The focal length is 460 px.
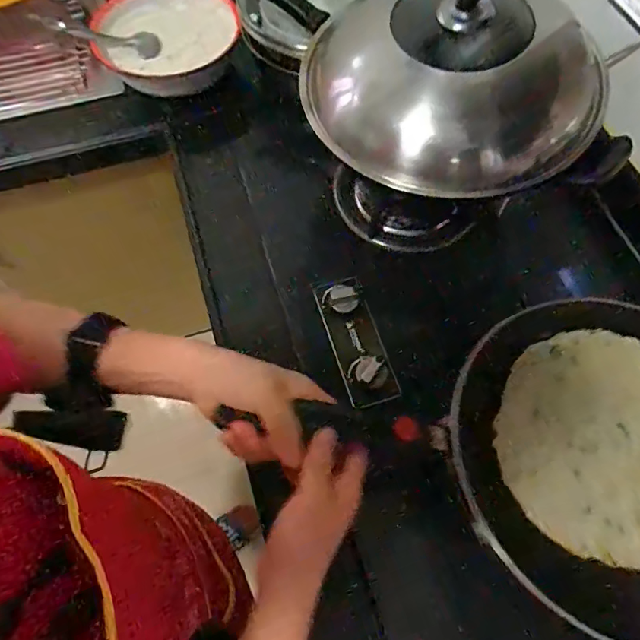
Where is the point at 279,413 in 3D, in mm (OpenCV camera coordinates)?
(-30, 69, 340)

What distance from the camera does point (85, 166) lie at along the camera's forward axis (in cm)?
79.6

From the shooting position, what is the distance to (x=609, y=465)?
1.354 feet

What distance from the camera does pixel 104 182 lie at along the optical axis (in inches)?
32.16

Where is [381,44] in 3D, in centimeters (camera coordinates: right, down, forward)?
(7.2, -32.1, 54.9)

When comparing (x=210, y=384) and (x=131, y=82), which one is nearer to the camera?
(x=210, y=384)

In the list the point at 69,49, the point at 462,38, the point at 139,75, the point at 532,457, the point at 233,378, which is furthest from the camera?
the point at 69,49

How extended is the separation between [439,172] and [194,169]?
0.45m

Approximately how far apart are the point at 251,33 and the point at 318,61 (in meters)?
0.21

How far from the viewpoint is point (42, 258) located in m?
0.89

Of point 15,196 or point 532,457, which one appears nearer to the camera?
point 532,457

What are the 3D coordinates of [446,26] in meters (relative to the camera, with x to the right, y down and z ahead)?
(0.135, -0.312, 0.500)

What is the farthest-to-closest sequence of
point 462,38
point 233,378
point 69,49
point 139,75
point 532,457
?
point 69,49 → point 139,75 → point 462,38 → point 532,457 → point 233,378

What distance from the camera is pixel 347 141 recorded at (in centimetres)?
56.8

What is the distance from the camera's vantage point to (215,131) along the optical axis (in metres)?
0.79

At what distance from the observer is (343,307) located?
23.03 inches

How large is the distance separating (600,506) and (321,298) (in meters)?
0.37

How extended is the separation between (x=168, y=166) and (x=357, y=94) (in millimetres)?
387

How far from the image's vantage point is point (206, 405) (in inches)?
13.87

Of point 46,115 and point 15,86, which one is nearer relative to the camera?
point 46,115

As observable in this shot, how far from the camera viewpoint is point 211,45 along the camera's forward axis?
2.489ft

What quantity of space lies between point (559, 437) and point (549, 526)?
0.273ft

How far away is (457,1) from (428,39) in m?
0.04
